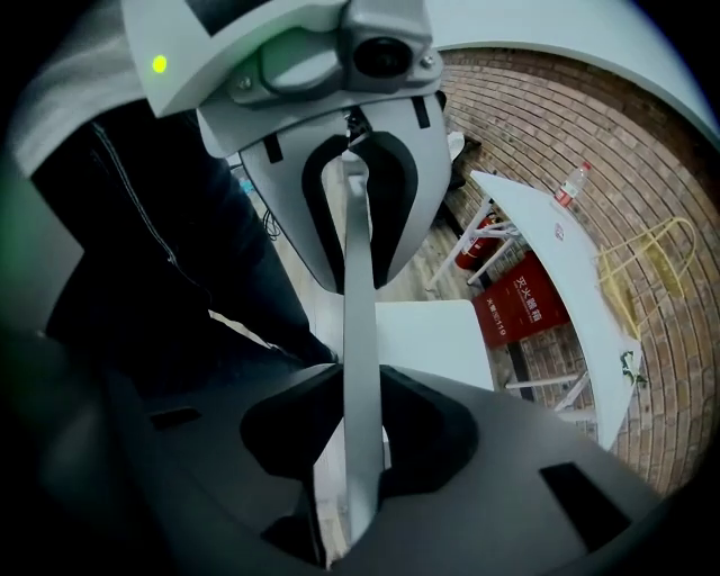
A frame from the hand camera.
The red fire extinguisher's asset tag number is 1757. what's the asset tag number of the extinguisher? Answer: 1757
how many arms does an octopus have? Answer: eight
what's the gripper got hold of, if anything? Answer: a long, flat grey-white strip
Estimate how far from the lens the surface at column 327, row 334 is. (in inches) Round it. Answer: 36
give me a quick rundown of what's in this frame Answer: A fisheye view of a room with a brick wall and a white table holding a bottle with a red cap, a yellow bag and a small green and white item. Below the table are a red box with Chinese writing and a fire extinguisher, with a white seat or stool-like surface nearby. Grey and black gripper parts fill much of the foreground, and someone in dark trousers is on the left.
